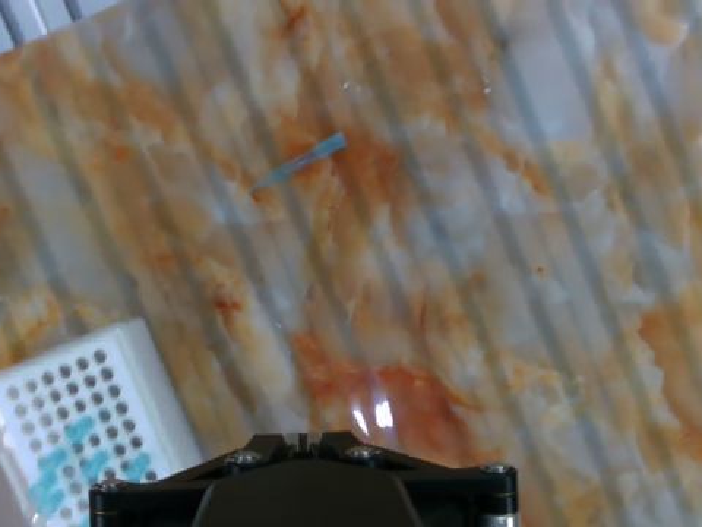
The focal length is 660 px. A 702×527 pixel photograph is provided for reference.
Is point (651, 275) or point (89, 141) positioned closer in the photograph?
point (89, 141)

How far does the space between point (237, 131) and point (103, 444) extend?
208 millimetres

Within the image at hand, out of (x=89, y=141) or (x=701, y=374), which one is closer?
(x=89, y=141)

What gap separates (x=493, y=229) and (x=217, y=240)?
0.18 meters

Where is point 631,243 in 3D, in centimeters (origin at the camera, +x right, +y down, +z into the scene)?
(18.2, -1.3, 44.5)

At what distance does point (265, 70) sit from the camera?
1.390ft

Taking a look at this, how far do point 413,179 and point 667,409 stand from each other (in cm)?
22.8

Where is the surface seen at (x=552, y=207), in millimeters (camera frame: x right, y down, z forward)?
(130, -36, 440)

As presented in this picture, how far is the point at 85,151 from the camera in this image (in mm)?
418

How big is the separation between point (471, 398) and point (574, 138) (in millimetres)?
182

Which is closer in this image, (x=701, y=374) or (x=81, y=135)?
(x=81, y=135)

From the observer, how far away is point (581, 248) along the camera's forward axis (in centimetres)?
44.3

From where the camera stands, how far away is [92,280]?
16.64 inches

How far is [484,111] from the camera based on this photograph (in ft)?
1.42

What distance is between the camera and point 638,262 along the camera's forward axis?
1.462 ft

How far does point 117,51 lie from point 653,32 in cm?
34.2

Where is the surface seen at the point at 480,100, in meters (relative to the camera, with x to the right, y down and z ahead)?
(0.083, -0.105, 0.434)

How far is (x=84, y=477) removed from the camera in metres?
0.37

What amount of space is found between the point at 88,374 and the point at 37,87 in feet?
0.62

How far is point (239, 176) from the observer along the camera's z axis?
426 millimetres

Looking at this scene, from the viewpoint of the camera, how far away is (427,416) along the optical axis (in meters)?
0.44
